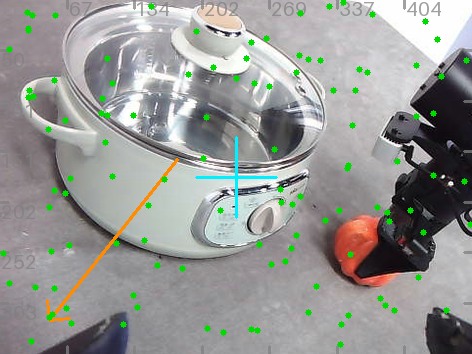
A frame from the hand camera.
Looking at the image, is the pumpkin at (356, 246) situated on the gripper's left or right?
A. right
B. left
A. right
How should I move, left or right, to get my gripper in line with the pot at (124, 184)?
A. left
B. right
A. left
